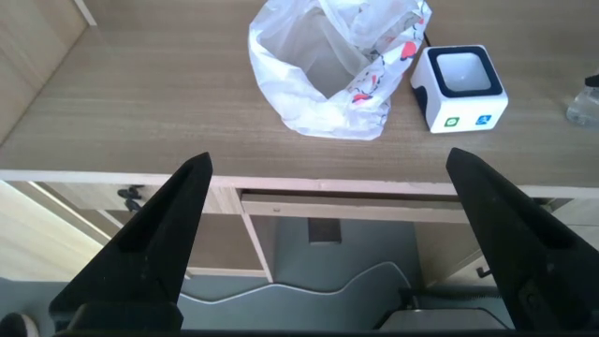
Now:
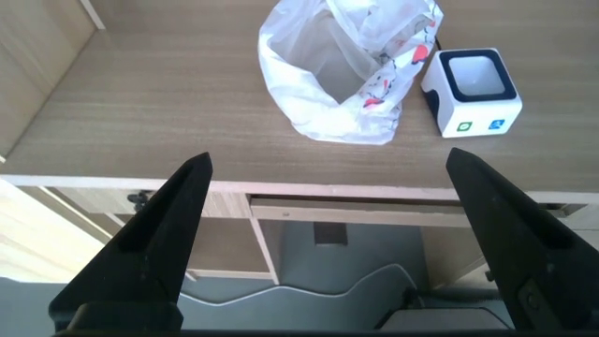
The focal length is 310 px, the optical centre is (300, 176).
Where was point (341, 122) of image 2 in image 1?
[329, 117]
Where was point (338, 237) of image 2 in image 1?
[332, 234]
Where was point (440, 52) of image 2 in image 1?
[428, 49]
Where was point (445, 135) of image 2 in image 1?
[433, 130]
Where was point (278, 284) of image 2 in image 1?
[272, 281]
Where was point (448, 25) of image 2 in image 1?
[435, 22]
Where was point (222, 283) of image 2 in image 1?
[216, 281]
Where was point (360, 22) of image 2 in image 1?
[351, 20]
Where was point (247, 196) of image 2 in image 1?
[237, 191]
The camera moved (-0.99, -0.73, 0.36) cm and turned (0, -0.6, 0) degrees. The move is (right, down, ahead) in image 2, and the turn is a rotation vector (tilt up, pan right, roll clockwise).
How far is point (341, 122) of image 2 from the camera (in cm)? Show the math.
Same point in image 1: (329, 117)
Lens distortion: small
Without the rotation = (329, 117) rotated by (0, 0.6, 0) degrees = (332, 117)
Disparity in x = 332 - 341 = -9 px, too small to triangulate
Estimated depth ≈ 37.2 cm
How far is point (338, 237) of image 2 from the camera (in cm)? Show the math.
Same point in image 1: (332, 234)
Lens distortion: small
Without the rotation = (332, 234) rotated by (0, 0.6, 0) degrees = (335, 234)
Disparity in x = 335 - 338 = -3 px, too small to triangulate
Estimated depth ≈ 107.0 cm
